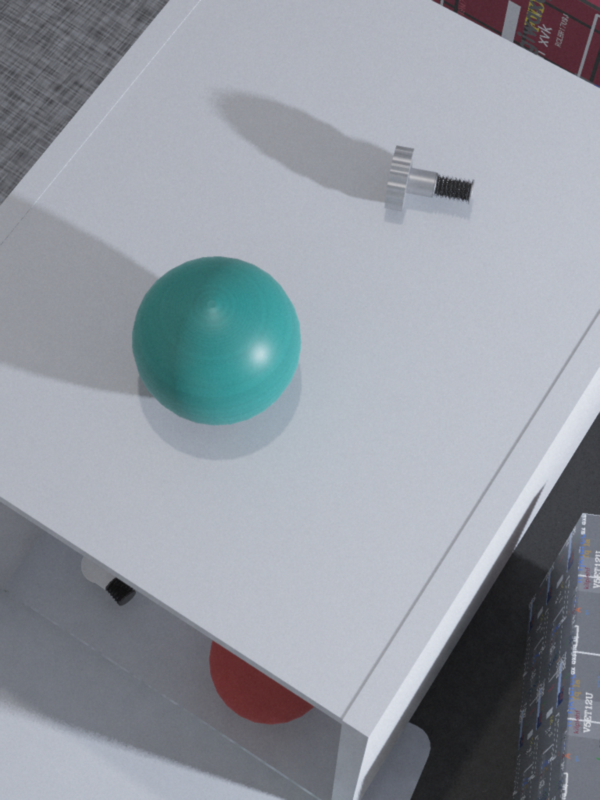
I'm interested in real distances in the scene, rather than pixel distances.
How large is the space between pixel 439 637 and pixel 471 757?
261 millimetres

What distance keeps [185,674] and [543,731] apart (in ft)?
0.76

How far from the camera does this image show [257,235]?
2.185 ft

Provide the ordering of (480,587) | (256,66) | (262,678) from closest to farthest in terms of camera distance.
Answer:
(256,66), (480,587), (262,678)

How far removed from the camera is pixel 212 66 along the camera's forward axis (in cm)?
70.0

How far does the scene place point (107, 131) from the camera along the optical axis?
0.69 m

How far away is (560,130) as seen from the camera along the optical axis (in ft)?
2.25

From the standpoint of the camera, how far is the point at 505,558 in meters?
0.88

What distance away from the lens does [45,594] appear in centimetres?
91.8

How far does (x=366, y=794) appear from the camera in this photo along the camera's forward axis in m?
0.88

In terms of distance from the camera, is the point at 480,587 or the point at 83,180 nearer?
the point at 83,180

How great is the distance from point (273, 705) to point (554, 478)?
219 millimetres

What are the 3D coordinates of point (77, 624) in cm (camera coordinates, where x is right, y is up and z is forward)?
(-13.9, -14.0, 91.1)

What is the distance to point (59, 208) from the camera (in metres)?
0.67

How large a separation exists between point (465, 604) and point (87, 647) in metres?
0.30

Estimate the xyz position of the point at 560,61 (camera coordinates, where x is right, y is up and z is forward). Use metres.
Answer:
(0.168, 0.219, 0.940)

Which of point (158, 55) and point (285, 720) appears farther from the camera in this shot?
point (285, 720)

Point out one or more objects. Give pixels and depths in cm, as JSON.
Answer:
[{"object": "ball", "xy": [216, 341], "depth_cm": 57.3}]
